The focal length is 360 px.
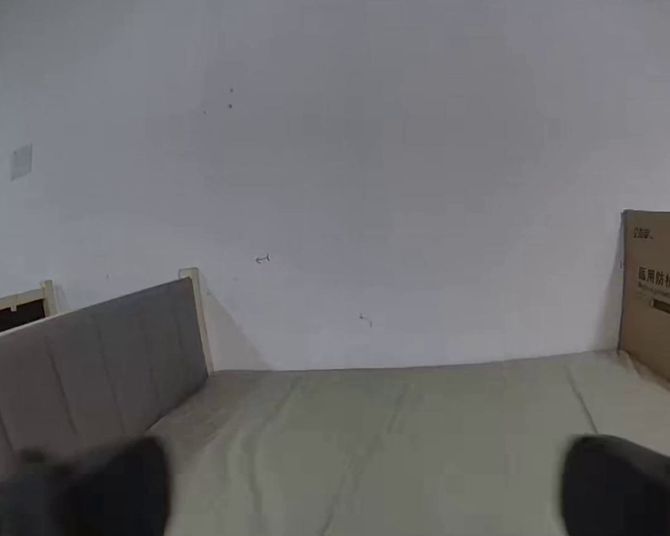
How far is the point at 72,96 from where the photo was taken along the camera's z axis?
1.25 m

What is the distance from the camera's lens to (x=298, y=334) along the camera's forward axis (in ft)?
3.93

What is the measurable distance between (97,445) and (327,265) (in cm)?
84.2

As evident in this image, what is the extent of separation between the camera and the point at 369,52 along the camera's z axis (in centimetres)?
103.3

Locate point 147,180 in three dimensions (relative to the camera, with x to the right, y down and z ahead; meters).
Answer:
(-0.717, -0.333, 1.225)

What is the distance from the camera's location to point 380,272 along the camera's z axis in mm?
1123

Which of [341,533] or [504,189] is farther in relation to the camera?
[504,189]

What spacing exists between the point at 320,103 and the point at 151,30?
0.85 metres

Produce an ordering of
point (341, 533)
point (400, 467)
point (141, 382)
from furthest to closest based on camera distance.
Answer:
point (141, 382), point (400, 467), point (341, 533)

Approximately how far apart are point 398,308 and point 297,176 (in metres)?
0.54

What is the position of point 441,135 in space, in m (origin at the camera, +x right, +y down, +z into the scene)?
(0.327, -0.419, 1.034)

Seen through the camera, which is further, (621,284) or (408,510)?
(621,284)

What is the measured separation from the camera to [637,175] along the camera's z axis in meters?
0.92

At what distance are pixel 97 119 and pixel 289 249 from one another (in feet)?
3.46

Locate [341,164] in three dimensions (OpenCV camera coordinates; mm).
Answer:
(17, -327, 1100)

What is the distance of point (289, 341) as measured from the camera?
1207mm

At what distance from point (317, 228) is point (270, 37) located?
71.1 centimetres

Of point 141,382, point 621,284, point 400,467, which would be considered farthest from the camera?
point 621,284

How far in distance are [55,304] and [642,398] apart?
7.482 ft

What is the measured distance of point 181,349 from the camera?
1056 millimetres

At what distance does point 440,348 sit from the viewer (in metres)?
1.12

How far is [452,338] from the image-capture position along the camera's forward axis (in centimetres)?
111.0

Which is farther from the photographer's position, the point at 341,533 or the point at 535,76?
the point at 535,76
